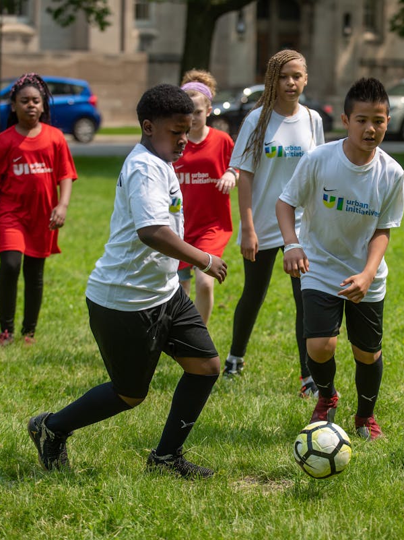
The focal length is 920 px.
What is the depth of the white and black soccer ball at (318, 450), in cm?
437.9
